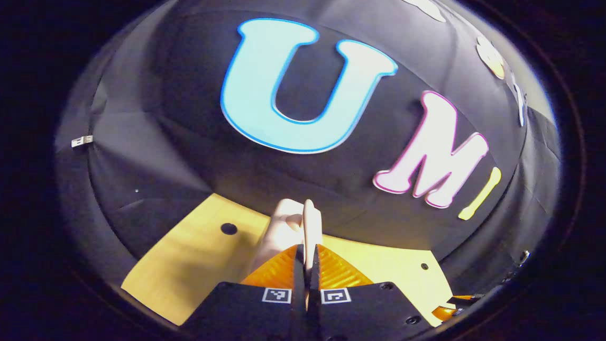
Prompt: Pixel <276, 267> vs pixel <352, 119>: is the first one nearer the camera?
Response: yes

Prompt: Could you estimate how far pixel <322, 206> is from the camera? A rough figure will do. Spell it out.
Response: forty-seven centimetres

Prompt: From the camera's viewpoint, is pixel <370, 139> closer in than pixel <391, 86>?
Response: no

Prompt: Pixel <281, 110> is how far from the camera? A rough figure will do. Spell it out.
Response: thirty-one centimetres

